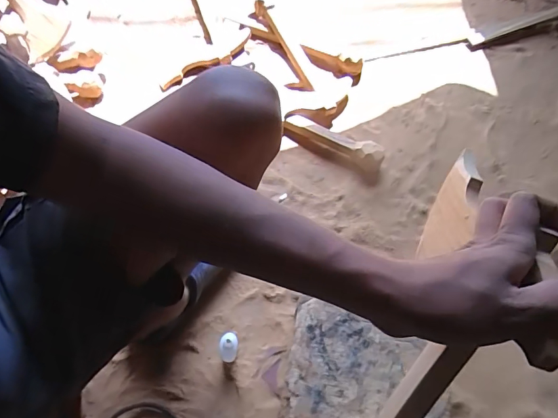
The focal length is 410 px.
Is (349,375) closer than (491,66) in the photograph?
Yes

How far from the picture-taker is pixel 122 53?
1053 mm

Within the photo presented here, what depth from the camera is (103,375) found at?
66.9 centimetres

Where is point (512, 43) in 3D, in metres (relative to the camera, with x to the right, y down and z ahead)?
(0.549, -0.390, 0.992)

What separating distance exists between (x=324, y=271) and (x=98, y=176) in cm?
16.3

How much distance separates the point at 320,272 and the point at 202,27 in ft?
2.98

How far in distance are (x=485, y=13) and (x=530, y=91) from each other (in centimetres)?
28.5

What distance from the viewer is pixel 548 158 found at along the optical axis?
0.85 meters

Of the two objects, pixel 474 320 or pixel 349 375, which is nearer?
pixel 474 320

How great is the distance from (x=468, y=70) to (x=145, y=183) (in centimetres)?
90.2

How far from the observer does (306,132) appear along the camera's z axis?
0.88m

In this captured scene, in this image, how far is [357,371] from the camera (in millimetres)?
539

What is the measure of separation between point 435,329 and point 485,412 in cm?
53.7

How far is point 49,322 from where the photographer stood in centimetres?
39.9

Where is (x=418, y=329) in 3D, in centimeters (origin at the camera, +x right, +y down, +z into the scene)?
(8.8, 7.6, 26.4)

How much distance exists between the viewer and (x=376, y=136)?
90.6 centimetres

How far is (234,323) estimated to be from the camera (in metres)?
0.71

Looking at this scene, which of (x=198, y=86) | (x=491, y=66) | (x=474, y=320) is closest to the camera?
(x=474, y=320)

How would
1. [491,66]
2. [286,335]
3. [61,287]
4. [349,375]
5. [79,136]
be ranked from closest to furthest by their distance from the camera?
[79,136], [61,287], [349,375], [286,335], [491,66]

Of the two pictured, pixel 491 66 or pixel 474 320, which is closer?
pixel 474 320

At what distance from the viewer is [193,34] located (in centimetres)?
100.7

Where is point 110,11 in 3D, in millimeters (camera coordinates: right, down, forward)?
(-445, -521, 1057)

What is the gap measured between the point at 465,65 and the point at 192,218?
89.7 cm
